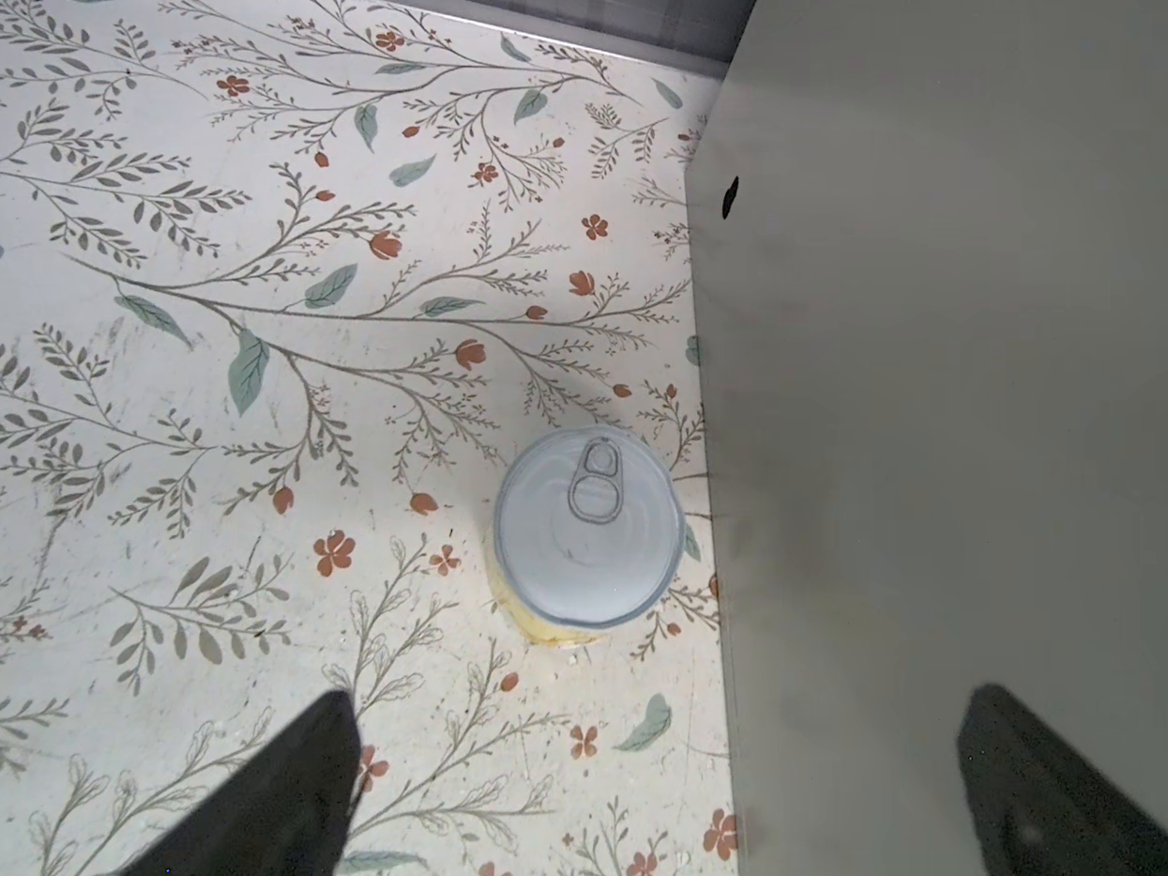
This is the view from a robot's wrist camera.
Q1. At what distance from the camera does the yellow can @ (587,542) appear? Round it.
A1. 24 cm

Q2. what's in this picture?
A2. a camera looks down at a can with a pull tab standing on a surface with a floral and leafy pattern, next to a plain grey panel, with two dark gripper fingers at the bottom.

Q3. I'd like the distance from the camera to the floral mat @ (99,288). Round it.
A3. 29 cm

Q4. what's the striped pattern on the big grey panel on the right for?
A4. the grey panel isn't striped, it's plain apart from a small black mark.

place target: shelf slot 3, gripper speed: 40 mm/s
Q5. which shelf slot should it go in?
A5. shelf slot 3

